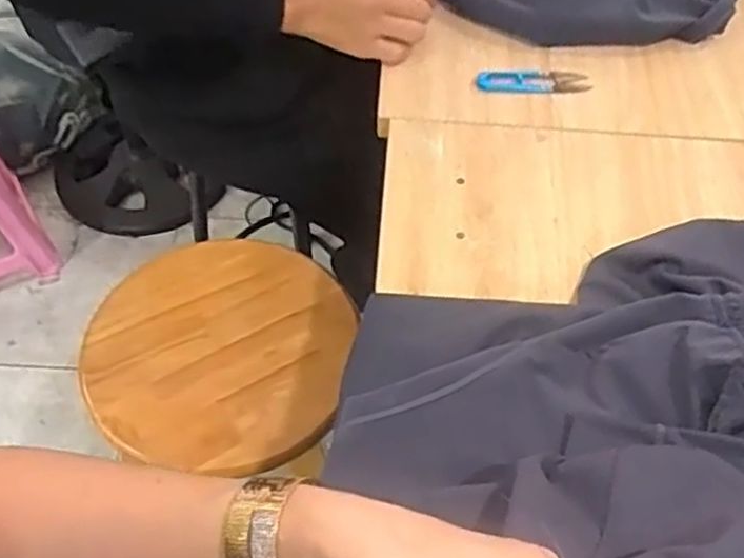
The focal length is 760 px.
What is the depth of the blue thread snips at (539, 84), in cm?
80.4
